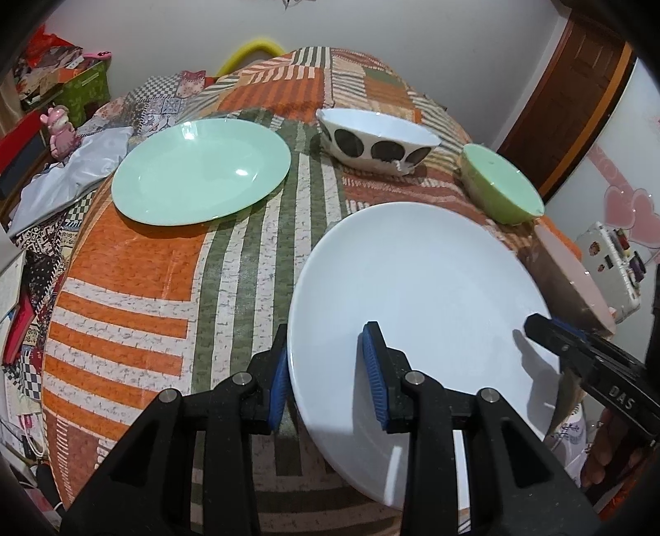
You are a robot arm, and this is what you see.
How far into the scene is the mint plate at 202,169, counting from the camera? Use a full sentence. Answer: Relative to the camera, the mint plate at 202,169 sits at a depth of 21.3 centimetres.
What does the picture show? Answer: It shows black grippers near plates and bowls on a surface covered with a colourful patterned cloth.
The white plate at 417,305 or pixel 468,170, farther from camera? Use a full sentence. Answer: Of the white plate at 417,305 and pixel 468,170, the more distant from the viewpoint is pixel 468,170.
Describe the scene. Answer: Several plates and bowls sit on a surface covered with a patterned, striped cloth in orange, green and white. Black gripper jaws reach in from the bottom around a plate, and another black gripper is at the right. A pale wall and a brown door are in the background.
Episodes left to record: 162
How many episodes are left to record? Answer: There are 162 episodes left to record.
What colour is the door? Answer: The door is brown.
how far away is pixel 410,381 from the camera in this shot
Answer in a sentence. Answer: The distance between the camera and pixel 410,381 comes out to 7.5 centimetres.
